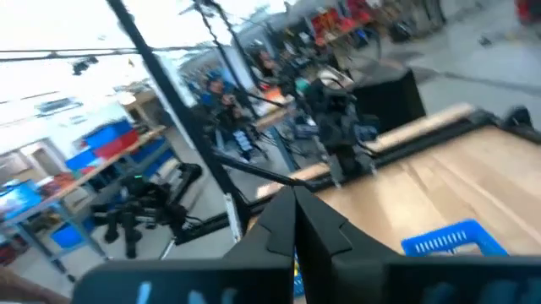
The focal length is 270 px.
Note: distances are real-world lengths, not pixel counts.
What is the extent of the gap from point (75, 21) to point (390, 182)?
15.510 feet

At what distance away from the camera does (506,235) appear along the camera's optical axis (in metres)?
0.424

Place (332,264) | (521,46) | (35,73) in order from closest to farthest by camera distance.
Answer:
(332,264), (521,46), (35,73)

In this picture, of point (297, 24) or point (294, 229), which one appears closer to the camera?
point (294, 229)

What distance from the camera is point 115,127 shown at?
372.0 centimetres

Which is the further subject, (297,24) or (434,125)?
(297,24)

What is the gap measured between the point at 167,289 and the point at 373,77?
9.703 ft

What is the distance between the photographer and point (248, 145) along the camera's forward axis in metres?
2.318

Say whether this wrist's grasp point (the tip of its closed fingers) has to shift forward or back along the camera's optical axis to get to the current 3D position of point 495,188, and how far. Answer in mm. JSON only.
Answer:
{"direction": "forward", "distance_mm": 403}

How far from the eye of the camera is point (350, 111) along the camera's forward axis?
1.957 feet

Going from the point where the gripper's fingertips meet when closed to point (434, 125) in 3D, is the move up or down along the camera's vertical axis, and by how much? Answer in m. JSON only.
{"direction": "up", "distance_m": 0.097}

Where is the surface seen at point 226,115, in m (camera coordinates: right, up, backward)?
(-0.374, 0.314, -2.334)

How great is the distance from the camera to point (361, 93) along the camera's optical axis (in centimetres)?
266.1

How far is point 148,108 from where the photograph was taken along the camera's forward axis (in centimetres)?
473.6

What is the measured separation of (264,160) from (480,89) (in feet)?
8.203

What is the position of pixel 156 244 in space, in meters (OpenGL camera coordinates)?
(-1.308, -1.057, -3.127)

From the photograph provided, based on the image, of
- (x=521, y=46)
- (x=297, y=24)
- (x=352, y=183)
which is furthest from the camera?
(x=297, y=24)

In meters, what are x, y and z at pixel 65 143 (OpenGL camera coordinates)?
(-3.060, 0.122, -4.046)

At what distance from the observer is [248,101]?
2331mm

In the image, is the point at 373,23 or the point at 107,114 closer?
the point at 107,114

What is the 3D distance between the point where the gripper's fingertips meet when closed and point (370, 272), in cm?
6.5

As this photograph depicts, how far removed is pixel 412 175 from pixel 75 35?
15.731 ft

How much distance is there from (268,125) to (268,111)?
0.220 meters

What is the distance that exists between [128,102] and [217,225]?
4.414m

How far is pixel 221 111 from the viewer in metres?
2.287

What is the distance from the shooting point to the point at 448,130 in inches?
28.80

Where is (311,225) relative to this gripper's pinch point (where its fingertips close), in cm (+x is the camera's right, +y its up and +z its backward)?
(0.1, -0.2, 3.1)
